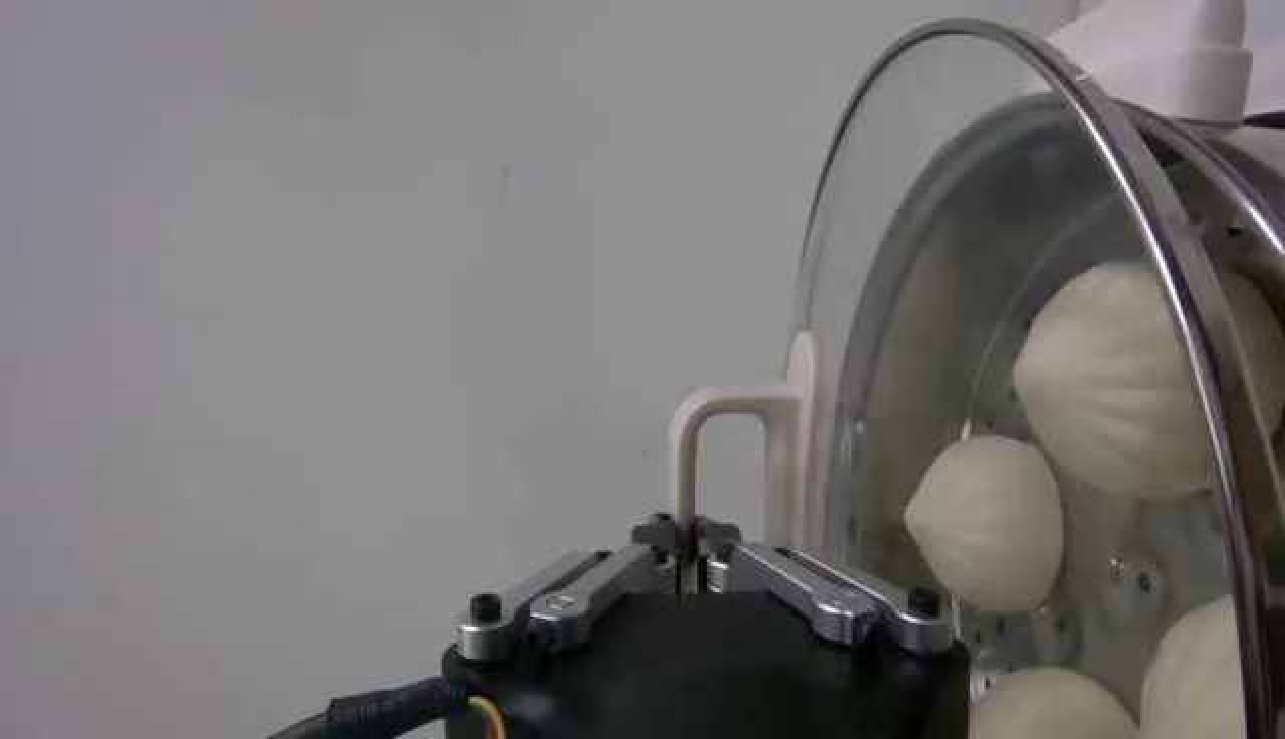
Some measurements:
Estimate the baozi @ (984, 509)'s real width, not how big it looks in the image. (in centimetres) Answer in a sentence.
From the image, the width of the baozi @ (984, 509) is estimated at 6.4 cm.
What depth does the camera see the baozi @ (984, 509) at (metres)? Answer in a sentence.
Seen from the camera, the baozi @ (984, 509) lies at a depth of 0.273 m.
